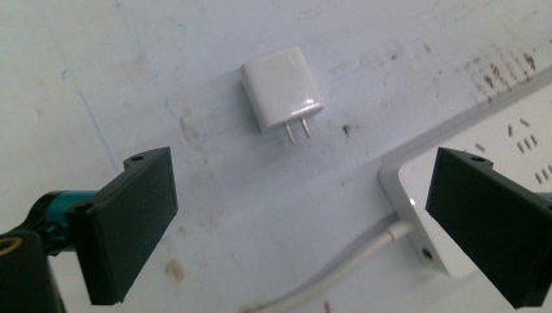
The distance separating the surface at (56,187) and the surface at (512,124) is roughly 0.330 m.
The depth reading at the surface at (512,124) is 0.204 m.
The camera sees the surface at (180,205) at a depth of 0.202 m.
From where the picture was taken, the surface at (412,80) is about 0.233 m away.
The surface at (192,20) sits 0.222 m from the camera.
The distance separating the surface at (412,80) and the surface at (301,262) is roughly 0.172 m.
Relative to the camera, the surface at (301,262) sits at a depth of 0.204 m.
